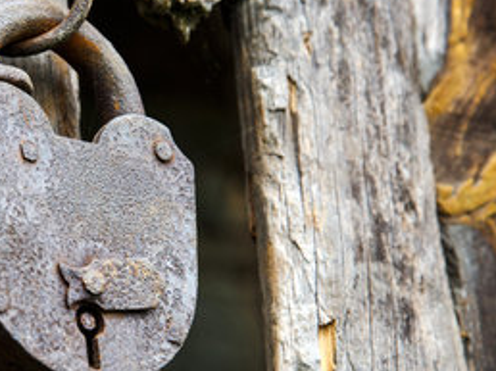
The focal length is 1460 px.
**Guess the length of the keyhole.**
About 21 millimeters.

**How much is the width of the keyhole?**
Something like 8 millimeters.

